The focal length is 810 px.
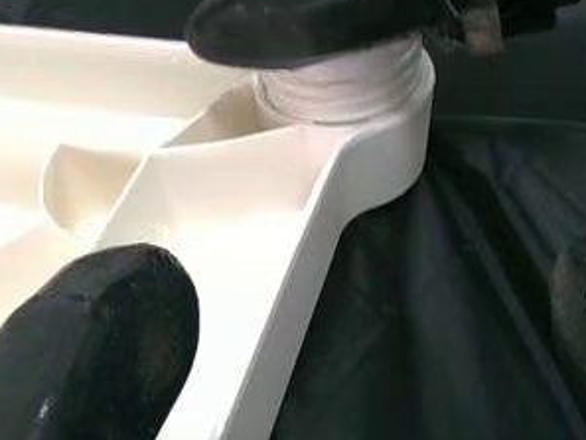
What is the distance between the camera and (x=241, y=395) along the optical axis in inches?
6.84

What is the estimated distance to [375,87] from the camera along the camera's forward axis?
223 millimetres

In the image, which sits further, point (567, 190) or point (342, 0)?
point (567, 190)

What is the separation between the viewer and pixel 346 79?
0.718ft

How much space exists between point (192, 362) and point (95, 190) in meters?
0.15

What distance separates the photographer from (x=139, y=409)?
80 millimetres

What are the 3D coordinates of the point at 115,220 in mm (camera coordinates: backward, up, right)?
(-209, 0, -45)

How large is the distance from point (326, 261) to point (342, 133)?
3.7cm

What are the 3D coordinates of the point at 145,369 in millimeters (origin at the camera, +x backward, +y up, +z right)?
(-83, -15, -15)

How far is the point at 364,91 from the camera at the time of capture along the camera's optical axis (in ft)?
0.73

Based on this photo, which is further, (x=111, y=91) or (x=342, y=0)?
(x=111, y=91)

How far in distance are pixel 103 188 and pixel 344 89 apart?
3.03 inches

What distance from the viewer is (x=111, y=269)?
0.281 feet

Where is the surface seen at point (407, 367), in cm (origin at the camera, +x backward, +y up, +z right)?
(-22.5, -4.1, 3.2)

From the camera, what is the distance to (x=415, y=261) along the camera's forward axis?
0.816 ft

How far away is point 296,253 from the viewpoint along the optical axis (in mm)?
196

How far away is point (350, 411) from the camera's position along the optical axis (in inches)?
8.52

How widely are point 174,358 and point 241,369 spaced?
82mm

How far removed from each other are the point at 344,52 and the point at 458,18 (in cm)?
2.9

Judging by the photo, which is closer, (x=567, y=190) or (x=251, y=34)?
(x=251, y=34)

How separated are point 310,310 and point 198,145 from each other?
0.06m
